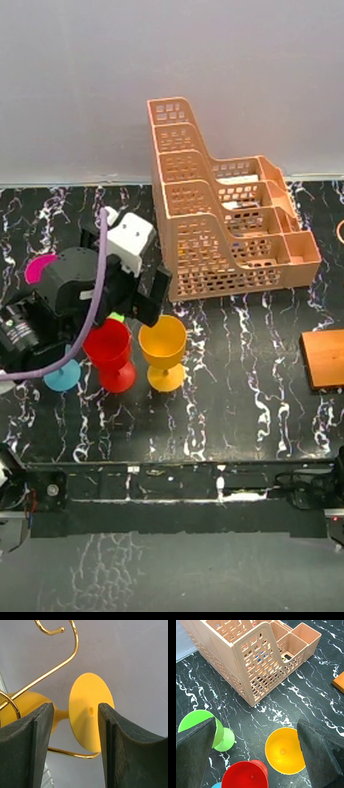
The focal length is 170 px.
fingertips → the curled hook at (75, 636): 2.8 in
